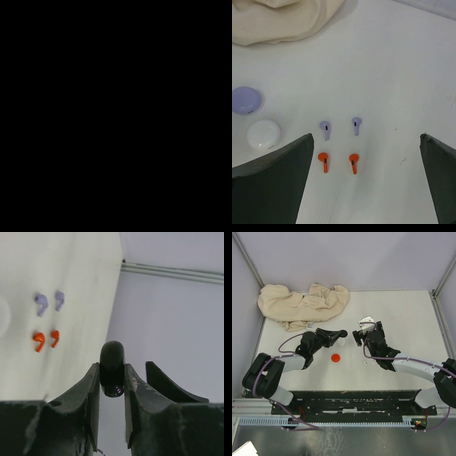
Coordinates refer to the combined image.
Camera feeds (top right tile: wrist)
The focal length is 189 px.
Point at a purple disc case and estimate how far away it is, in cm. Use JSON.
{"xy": [243, 100], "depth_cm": 30.2}
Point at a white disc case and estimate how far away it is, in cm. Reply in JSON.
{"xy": [264, 135], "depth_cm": 28.9}
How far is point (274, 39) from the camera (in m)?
0.361
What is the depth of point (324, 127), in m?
0.326
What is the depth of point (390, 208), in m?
0.297
